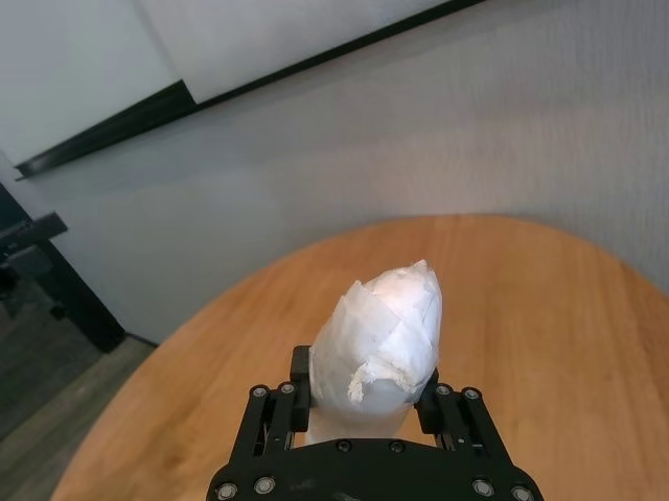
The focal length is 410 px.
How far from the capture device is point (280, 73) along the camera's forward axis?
54.3cm

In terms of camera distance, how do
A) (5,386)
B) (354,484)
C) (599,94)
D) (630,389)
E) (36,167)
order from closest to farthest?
1. (354,484)
2. (630,389)
3. (599,94)
4. (36,167)
5. (5,386)

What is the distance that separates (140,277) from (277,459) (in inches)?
64.80

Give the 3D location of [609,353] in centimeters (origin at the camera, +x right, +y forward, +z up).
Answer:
(20.3, 30.1, -7.4)

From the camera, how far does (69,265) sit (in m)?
2.16

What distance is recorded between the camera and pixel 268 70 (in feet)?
1.84

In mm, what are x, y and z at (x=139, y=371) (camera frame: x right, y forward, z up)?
(-260, 547, -158)

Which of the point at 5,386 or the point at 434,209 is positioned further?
the point at 5,386

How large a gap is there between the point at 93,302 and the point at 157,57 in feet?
6.51

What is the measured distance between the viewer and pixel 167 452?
400 mm

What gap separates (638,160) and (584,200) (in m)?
0.07

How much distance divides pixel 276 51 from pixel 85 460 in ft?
1.75

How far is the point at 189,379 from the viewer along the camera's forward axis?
48.7 cm

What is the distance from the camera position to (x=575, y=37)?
0.36 m

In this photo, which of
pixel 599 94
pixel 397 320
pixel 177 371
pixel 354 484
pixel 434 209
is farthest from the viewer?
pixel 434 209

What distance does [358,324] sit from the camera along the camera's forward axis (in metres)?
0.13

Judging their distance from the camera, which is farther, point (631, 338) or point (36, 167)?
point (36, 167)

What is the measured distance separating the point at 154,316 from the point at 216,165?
1.26 meters

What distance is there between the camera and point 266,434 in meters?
0.13

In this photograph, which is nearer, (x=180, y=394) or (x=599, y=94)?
(x=599, y=94)

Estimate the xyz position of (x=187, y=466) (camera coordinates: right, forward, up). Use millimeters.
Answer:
(-135, 376, -196)

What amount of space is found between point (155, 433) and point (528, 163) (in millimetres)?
501

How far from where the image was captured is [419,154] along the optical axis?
0.53 metres
